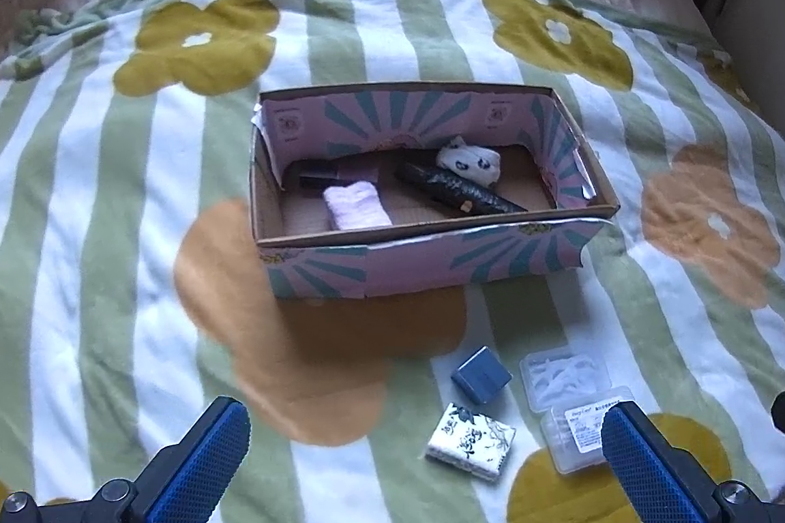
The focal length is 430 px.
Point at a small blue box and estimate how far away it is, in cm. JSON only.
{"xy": [481, 376], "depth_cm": 35.0}
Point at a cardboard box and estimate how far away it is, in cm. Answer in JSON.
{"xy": [432, 246], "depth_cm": 33.0}
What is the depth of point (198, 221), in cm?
37.9
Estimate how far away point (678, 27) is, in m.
0.694
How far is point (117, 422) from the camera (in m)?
0.287
